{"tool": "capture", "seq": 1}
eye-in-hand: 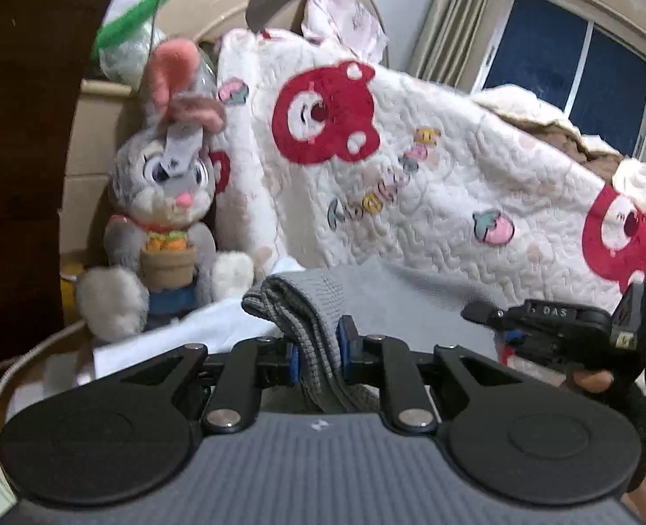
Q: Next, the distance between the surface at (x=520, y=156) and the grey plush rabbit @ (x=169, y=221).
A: A string stretched from the surface at (x=520, y=156) to the grey plush rabbit @ (x=169, y=221) would measure 56.2 cm.
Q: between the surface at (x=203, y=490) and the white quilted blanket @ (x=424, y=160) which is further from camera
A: Checking the surface at (x=203, y=490) against the white quilted blanket @ (x=424, y=160), the farther from the camera turns out to be the white quilted blanket @ (x=424, y=160).
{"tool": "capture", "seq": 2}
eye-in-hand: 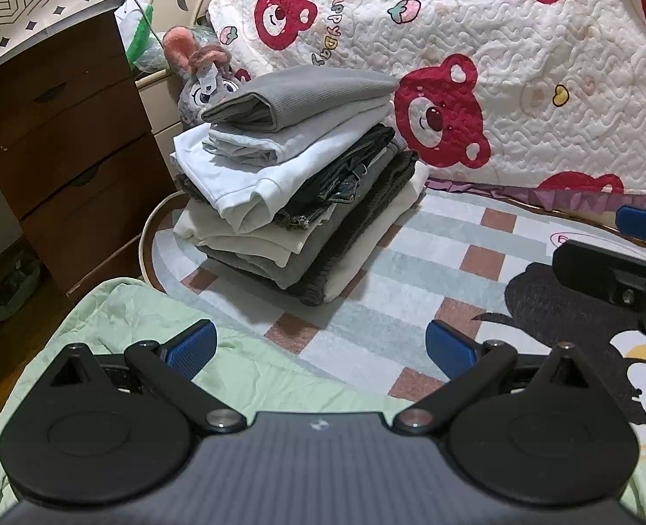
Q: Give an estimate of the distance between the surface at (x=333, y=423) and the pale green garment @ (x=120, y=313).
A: The actual distance between the surface at (x=333, y=423) and the pale green garment @ (x=120, y=313) is close to 50.6 cm.
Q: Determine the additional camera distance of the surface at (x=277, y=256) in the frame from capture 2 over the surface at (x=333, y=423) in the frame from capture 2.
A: The additional distance from the camera to the surface at (x=277, y=256) in the frame from capture 2, beyond the surface at (x=333, y=423) in the frame from capture 2, is 32.2 cm.
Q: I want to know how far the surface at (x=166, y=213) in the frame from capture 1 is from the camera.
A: The surface at (x=166, y=213) in the frame from capture 1 is at a depth of 43.5 cm.
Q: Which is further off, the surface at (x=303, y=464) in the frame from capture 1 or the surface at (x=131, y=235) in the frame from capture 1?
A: Between the surface at (x=303, y=464) in the frame from capture 1 and the surface at (x=131, y=235) in the frame from capture 1, the object deeper in the scene is the surface at (x=131, y=235) in the frame from capture 1.
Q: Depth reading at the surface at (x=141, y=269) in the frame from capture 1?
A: The distance between the camera and the surface at (x=141, y=269) in the frame from capture 1 comes out to 42.0 cm.
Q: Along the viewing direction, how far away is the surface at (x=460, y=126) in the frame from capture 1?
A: Along the camera's viewing axis, the surface at (x=460, y=126) in the frame from capture 1 is 48.5 cm out.
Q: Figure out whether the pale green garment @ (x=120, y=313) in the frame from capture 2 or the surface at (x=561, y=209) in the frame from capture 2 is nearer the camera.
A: Between the surface at (x=561, y=209) in the frame from capture 2 and the pale green garment @ (x=120, y=313) in the frame from capture 2, the one that comes first in depth is the pale green garment @ (x=120, y=313) in the frame from capture 2.
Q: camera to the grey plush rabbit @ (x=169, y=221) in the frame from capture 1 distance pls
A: The estimated depth of the grey plush rabbit @ (x=169, y=221) in the frame from capture 1 from the camera is 44.2 cm.
